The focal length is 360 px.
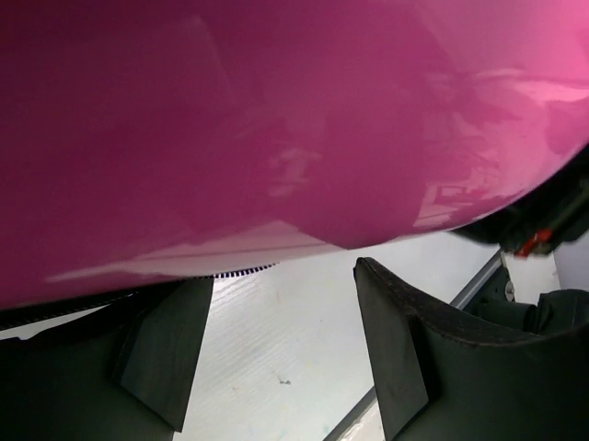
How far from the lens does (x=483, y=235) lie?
0.18m

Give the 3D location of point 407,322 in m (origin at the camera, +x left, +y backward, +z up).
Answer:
(-0.026, -0.081, -0.022)

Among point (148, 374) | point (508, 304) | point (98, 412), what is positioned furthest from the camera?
point (508, 304)

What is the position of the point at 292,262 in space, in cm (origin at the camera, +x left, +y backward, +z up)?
(0.0, -28.7, -2.8)

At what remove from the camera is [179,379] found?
11.1 cm

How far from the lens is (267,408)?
0.27 m

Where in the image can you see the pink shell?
(276, 119)

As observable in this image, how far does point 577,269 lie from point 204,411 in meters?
0.69

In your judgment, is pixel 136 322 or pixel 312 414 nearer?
pixel 136 322

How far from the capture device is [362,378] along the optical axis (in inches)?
13.00

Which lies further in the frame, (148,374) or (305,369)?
(305,369)

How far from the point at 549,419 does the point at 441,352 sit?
2.2 centimetres

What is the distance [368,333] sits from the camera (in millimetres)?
126

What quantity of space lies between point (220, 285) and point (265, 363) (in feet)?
0.24

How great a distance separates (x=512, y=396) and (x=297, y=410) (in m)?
0.27

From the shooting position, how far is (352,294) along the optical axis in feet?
1.08

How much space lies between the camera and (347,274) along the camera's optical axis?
0.32 m

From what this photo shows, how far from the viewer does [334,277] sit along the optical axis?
1.032 ft
